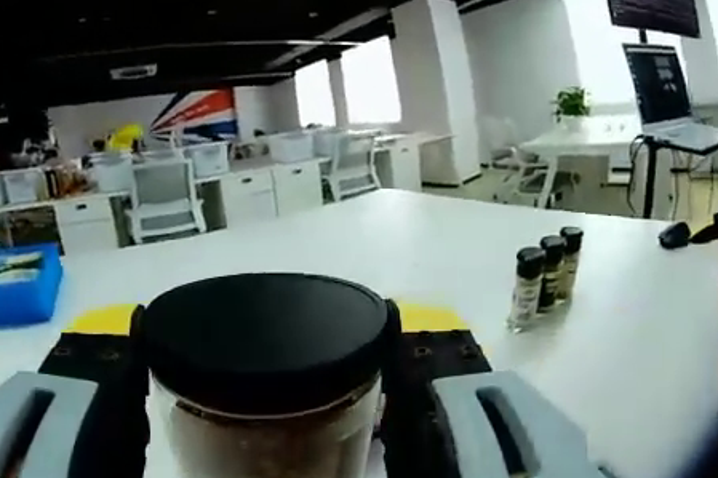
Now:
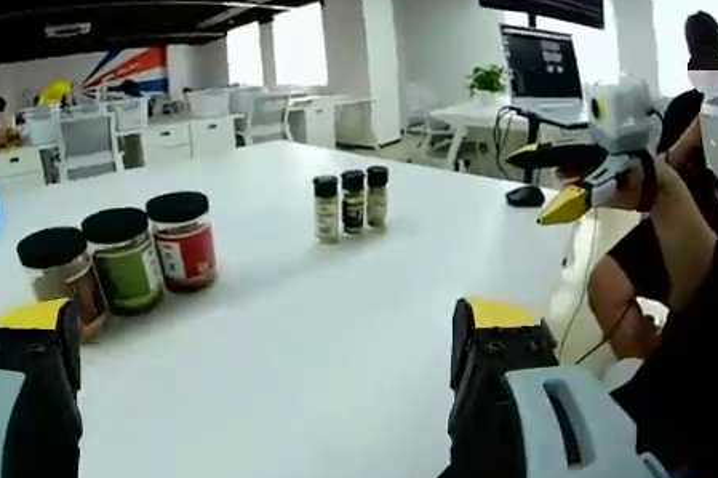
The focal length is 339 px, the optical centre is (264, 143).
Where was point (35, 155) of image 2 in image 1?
[105, 203]
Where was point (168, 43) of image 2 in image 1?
[236, 85]
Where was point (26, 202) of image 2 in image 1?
[96, 271]
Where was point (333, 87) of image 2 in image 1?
[408, 123]
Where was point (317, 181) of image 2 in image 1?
[521, 258]
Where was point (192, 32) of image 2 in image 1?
[261, 73]
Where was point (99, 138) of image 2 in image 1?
[176, 185]
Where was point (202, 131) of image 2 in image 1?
[286, 177]
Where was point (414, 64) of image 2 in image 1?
[489, 93]
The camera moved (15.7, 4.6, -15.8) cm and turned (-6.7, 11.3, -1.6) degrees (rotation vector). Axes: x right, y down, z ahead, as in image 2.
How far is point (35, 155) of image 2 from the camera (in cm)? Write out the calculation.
In image 1: (105, 203)
Lens distortion: too large to triangulate
Depth: about 198.7 cm
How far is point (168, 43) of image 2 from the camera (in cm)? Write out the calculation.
In image 1: (236, 85)
Lens distortion: small
Corrected for the turn = (236, 85) rotated by (6.7, -11.3, 1.6) degrees = (167, 38)
Shift in y = 38 - 43 = -5 px, too small to triangulate
Depth: about 634.8 cm
